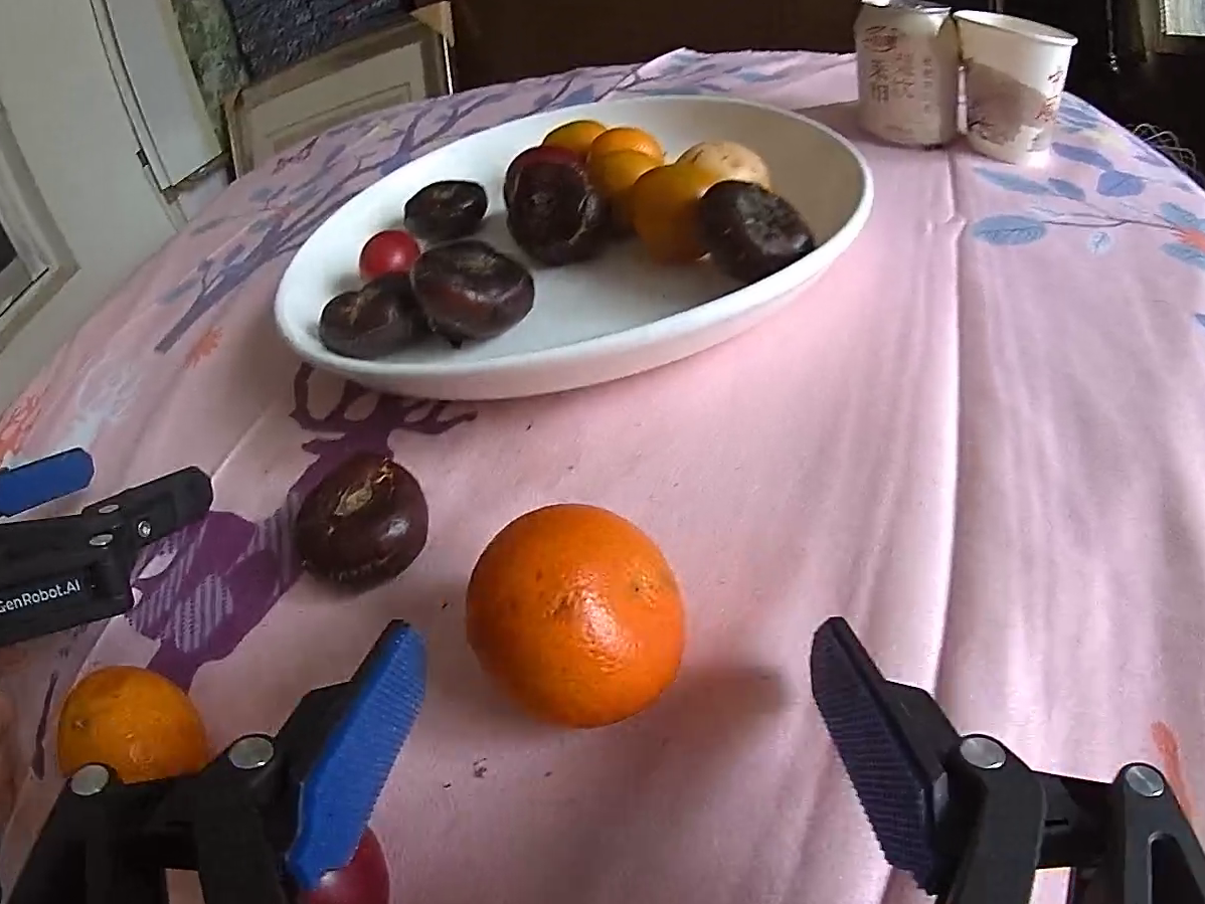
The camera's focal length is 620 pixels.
Measured across, the large orange at (574,613) comes to 41 millimeters.
The camera is separated from the pink deer-print cloth by 137 millimeters.
Relative to the camera, the large orange at (574,613) sits at a depth of 106 millimeters.
The nearer to the camera, of the paper cup and the white plate, is the white plate.
Ranking the small orange at (132,727) and the drink can by depth, the farther comes out as the drink can.
In the real scene, the red fruit at (346,893) and the white plate at (829,239) are separated by 215 millimeters, point to point.
